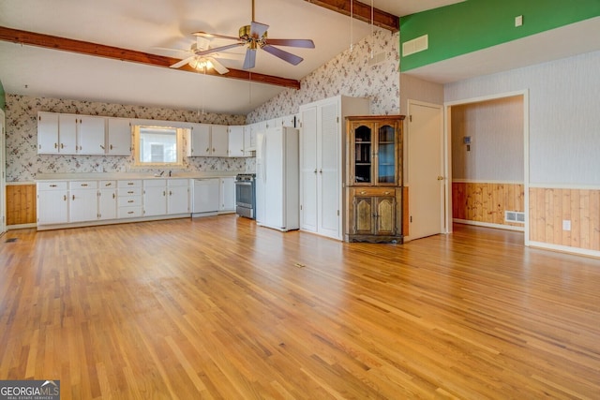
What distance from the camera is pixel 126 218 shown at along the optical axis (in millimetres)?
7105

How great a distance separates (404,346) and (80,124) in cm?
717

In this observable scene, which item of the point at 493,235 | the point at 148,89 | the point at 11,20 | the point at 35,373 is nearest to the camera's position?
the point at 35,373

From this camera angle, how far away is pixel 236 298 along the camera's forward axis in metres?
2.90

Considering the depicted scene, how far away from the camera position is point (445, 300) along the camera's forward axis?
2820 mm

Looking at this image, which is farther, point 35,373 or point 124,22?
point 124,22

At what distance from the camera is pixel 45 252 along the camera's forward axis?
4.61 meters

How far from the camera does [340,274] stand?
355cm

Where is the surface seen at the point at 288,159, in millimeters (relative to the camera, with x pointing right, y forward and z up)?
(-209, 6070, 718)

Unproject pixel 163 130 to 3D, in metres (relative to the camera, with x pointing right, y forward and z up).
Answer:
(-3.21, 8.02, 1.63)

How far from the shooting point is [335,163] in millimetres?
5363

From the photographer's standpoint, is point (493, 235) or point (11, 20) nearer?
point (11, 20)

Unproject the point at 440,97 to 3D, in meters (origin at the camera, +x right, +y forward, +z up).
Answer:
(2.30, 5.60, 1.68)

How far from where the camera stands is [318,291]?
3039mm

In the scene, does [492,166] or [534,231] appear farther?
[492,166]

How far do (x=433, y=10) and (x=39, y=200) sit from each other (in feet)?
23.5

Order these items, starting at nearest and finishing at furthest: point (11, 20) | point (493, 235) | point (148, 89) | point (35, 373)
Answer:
point (35, 373)
point (11, 20)
point (493, 235)
point (148, 89)

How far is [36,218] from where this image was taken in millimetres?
6586

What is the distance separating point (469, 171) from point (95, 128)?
7481 millimetres

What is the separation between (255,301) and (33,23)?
4.47m

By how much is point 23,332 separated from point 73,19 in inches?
150

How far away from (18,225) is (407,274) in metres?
7.03

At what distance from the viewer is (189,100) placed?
25.1 ft
